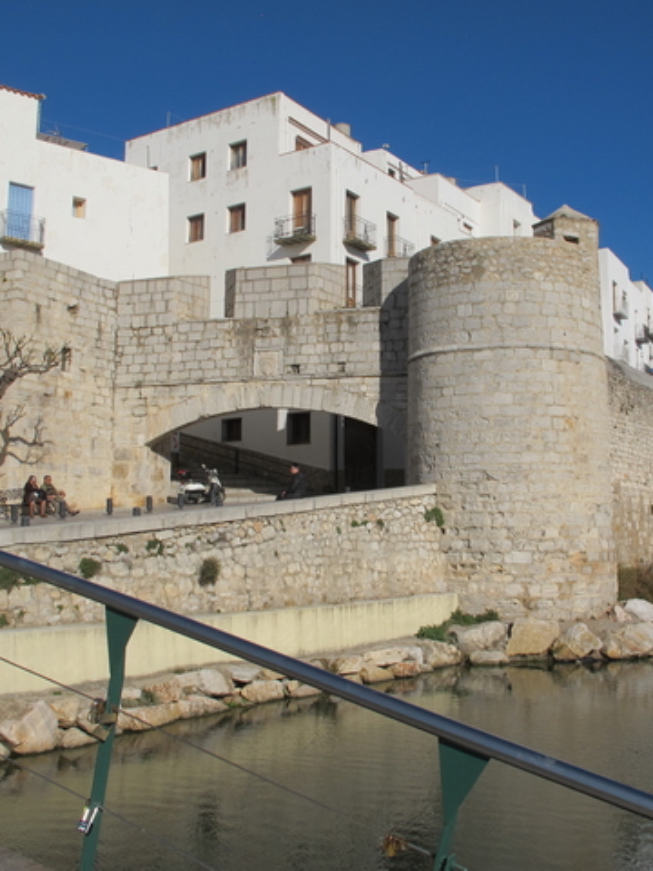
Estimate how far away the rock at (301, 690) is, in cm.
988.3
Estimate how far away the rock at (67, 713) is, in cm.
795.3
